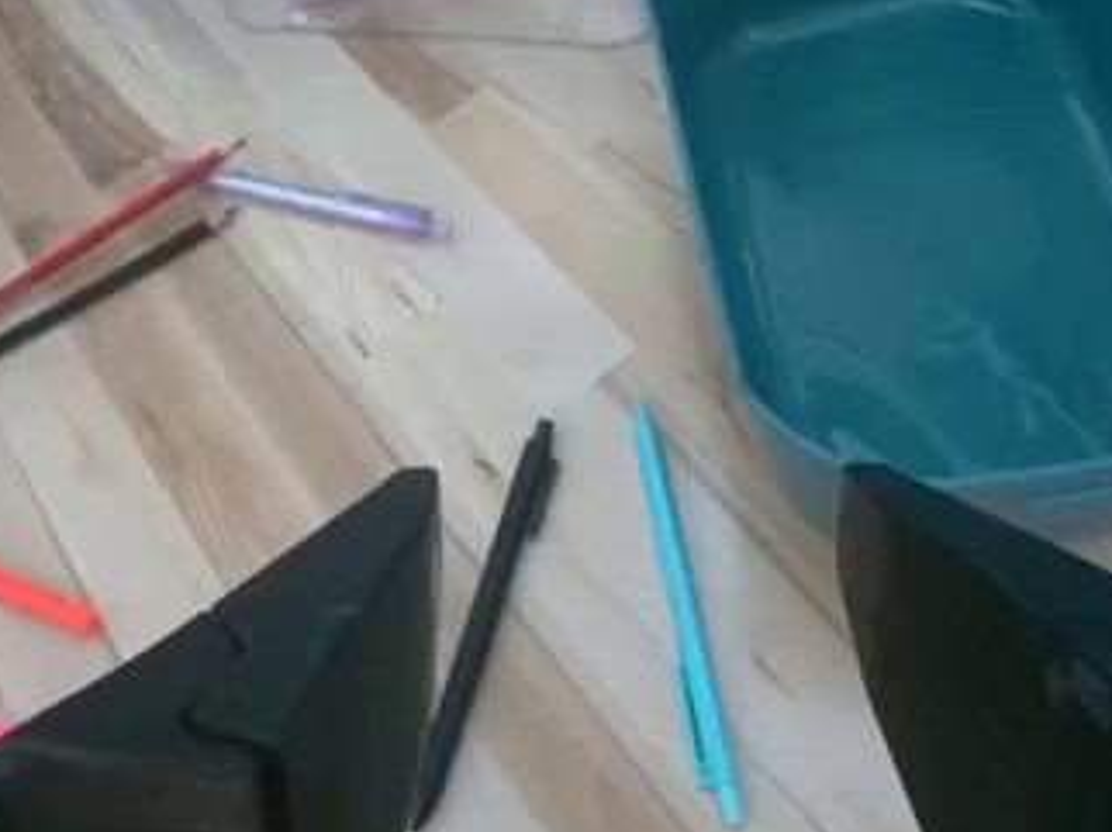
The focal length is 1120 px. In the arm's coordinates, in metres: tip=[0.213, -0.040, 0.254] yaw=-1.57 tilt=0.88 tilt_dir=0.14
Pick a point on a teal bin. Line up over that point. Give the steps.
Teal bin: at (1099, 233)
Spot straight below the gripper: (717, 801)
Offset right in the image ≈ 0.154 m
Offset up in the image ≈ 0.189 m
Image right, in the arm's axes = (cos(yaw), sin(yaw)) = (cos(-1.57), sin(-1.57)) = (0.001, -1.000)
Image up, in the arm's axes = (-sin(yaw), cos(yaw)) = (1.000, 0.001)
Move = offset right * image right + offset up * image up = 0.154 * (0.001, -1.000) + 0.189 * (1.000, 0.001) = (0.189, -0.154) m
New position = tip + move = (0.213, -0.040) + (0.189, -0.154) = (0.402, -0.194) m
Length of the move = sqrt(0.189^2 + (-0.154)^2) = 0.244 m
Lined up already (within 0.02 m)? 0.244 >= 0.02, so no
